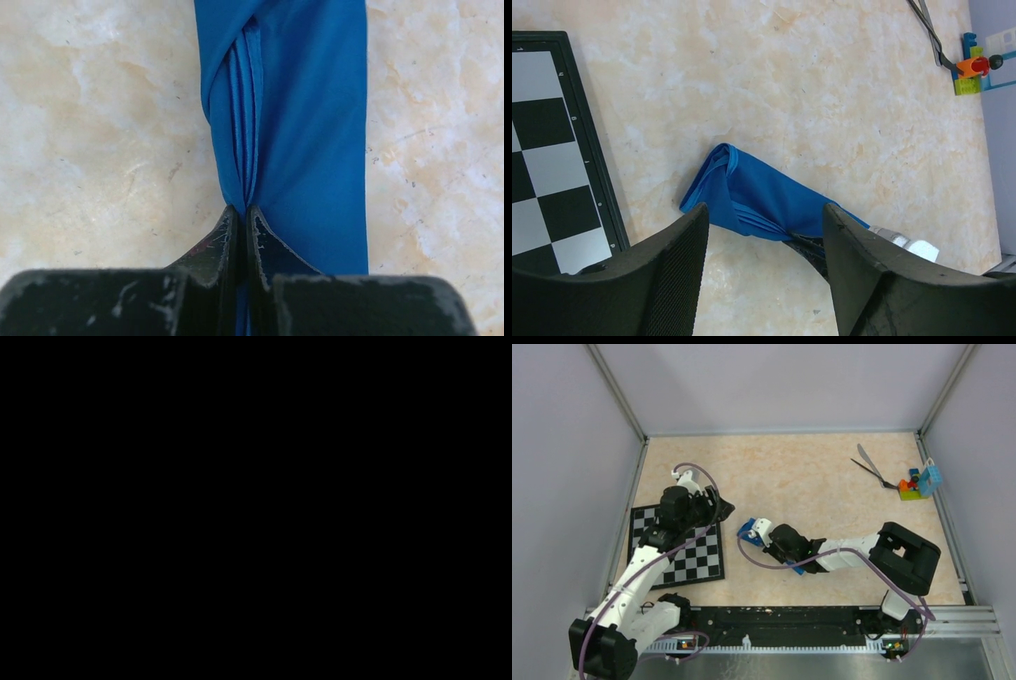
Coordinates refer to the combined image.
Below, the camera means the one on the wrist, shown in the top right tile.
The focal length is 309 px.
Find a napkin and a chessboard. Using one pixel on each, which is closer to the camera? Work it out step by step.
Napkin: at (758, 193), depth: about 33.7 cm
Chessboard: at (523, 142), depth: about 22.3 cm
Compare the depths: 22.3 < 33.7
Answer: chessboard
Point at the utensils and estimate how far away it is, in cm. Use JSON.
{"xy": [929, 28], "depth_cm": 57.6}
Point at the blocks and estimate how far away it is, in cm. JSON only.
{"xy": [996, 63], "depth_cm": 58.2}
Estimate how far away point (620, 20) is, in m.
0.285
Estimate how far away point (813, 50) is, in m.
0.415
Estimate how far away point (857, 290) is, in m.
0.093
